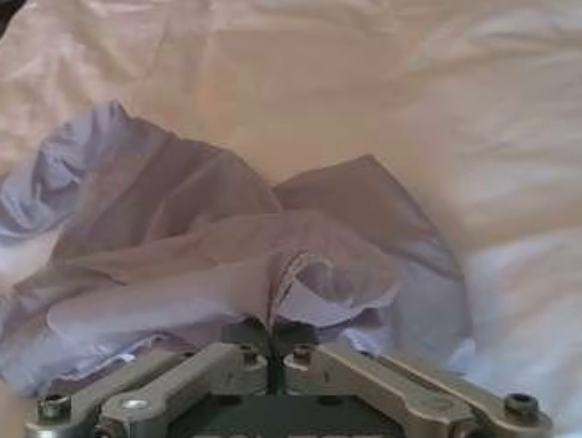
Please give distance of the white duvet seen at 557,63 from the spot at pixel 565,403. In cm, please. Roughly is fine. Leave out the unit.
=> 43
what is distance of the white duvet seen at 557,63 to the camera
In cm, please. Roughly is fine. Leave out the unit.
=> 78
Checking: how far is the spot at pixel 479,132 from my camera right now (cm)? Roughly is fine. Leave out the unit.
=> 73
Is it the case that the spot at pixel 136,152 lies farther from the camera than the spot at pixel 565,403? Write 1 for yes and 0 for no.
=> 1
